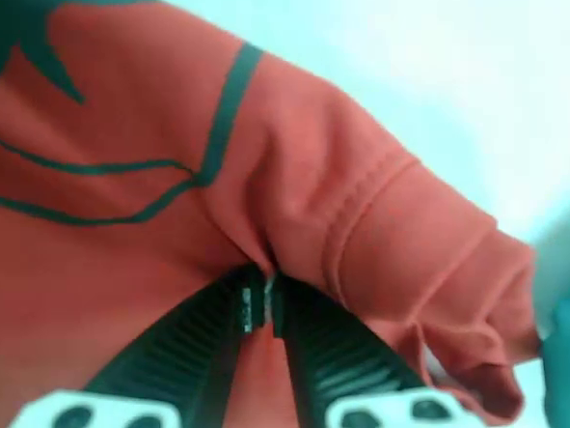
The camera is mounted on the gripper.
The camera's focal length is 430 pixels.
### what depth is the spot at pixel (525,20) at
Roughly 79 mm.

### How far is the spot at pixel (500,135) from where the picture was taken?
Looks like 89 mm.

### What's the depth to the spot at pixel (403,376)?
Approximately 87 mm.

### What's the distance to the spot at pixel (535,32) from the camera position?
80 mm or so.

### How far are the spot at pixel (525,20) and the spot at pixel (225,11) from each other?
Roughly 55 mm in a straight line.

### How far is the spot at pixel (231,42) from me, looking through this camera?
Estimated at 84 mm.

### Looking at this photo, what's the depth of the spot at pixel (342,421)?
I'd say 74 mm.

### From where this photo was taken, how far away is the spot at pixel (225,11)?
The depth is 83 mm.

